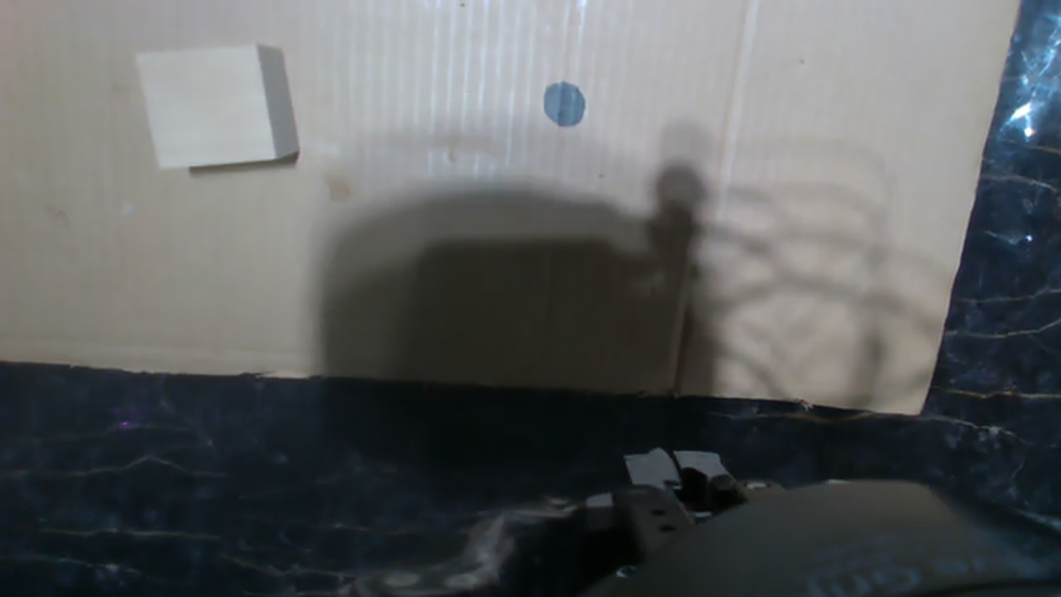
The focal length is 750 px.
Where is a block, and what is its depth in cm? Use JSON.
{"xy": [216, 90], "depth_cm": 31.9}
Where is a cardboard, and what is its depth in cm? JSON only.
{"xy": [469, 246], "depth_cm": 39.8}
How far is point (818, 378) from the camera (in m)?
0.438
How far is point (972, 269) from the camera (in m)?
0.431
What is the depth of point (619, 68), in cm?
38.0
